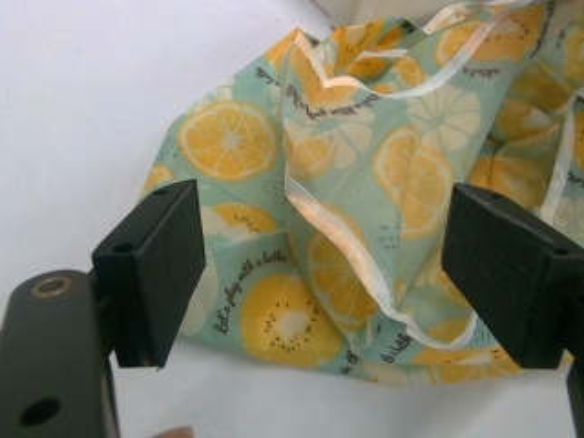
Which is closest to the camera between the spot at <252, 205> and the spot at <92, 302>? the spot at <92, 302>
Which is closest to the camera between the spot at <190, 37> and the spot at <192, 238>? the spot at <192, 238>
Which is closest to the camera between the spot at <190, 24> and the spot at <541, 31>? the spot at <541, 31>
